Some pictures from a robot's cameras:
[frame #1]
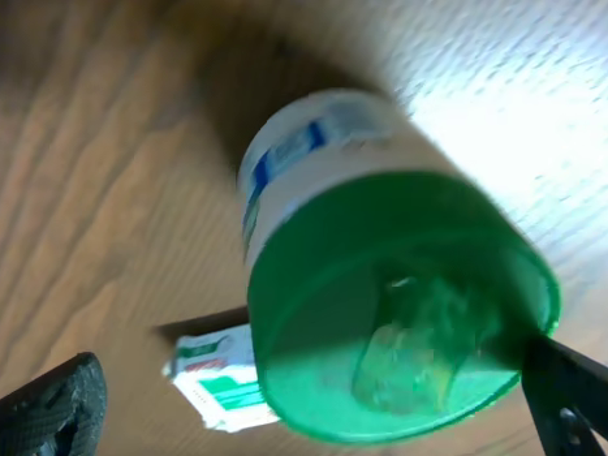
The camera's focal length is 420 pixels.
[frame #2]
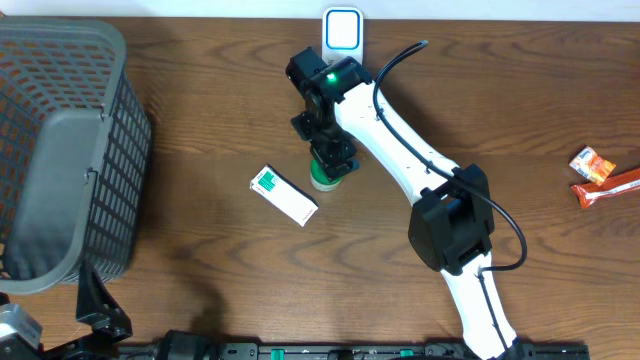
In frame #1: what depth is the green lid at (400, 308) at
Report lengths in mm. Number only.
82

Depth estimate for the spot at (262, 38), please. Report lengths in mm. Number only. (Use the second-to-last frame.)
136

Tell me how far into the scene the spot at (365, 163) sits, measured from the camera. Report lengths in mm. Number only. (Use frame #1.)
100

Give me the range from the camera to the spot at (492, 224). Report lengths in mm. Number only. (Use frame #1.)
81

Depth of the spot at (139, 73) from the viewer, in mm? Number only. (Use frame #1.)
143

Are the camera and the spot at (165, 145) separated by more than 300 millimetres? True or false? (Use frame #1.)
False

